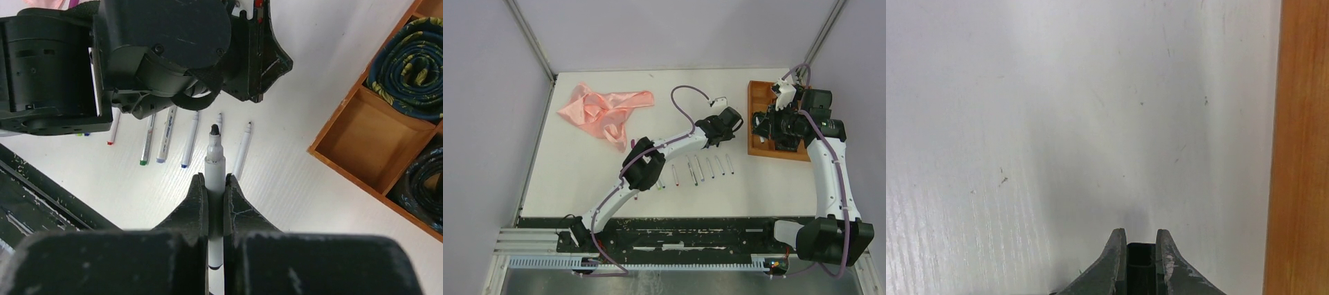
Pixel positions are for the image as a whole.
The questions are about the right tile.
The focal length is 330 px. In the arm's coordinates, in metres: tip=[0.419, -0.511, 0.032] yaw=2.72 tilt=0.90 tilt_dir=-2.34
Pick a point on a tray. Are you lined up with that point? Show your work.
Tray: at (1310, 145)
Going straight down, the gripper lands at: (1134, 232)
Error right in the image ≈ 0.084 m
Error up in the image ≈ 0.042 m
Image right, in the arm's axes = (cos(yaw), sin(yaw)) = (cos(2.72), sin(2.72)) = (-0.912, 0.409)
Image up, in the arm's axes = (-sin(yaw), cos(yaw)) = (-0.409, -0.912)
Move = error right · image right + error up · image up = 0.084 · (-0.912, 0.409) + 0.042 · (-0.409, -0.912) = (-0.094, -0.004) m
Goal = tip + move = (0.419, -0.511) + (-0.094, -0.004) = (0.325, -0.515) m
Distance to move = √((-0.094)² + (-0.004)²) = 0.094 m
Lined up (within 0.02 m)? 0.094 ≥ 0.02, so no
